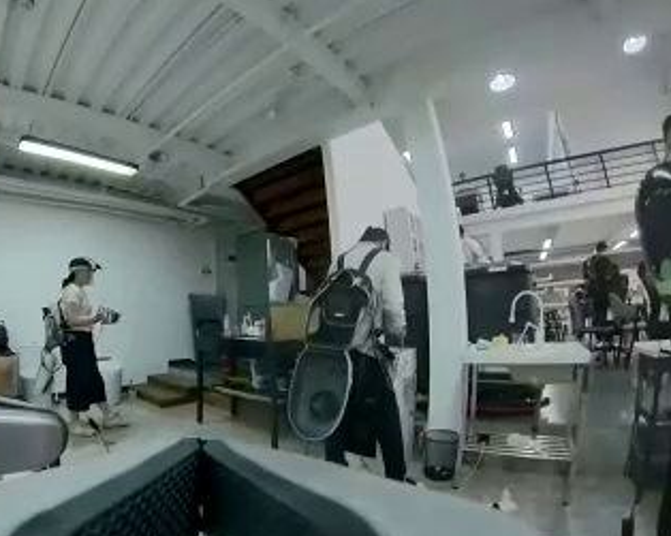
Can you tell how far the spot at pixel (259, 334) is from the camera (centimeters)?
Around 288.9 cm.
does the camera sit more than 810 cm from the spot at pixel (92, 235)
No.
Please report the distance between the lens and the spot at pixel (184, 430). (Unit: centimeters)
Around 241.4 cm.
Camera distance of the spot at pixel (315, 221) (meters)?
Around 4.173 m.
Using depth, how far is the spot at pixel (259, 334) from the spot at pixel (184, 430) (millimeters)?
Around 1112 mm.
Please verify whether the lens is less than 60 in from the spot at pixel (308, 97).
No.
